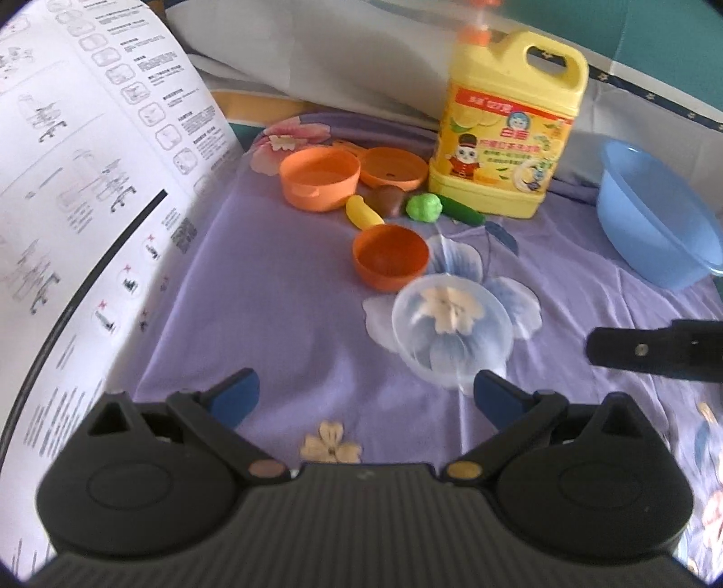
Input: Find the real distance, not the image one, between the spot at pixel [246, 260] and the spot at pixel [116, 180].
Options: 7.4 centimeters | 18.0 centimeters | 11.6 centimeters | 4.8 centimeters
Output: 18.0 centimeters
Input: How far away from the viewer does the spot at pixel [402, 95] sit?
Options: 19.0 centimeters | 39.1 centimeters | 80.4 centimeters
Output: 39.1 centimeters
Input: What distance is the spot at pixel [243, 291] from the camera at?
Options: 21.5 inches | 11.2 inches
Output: 11.2 inches
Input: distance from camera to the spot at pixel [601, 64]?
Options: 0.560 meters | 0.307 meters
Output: 0.307 meters
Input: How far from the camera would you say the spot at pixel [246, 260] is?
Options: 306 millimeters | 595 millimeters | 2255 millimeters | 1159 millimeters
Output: 306 millimeters
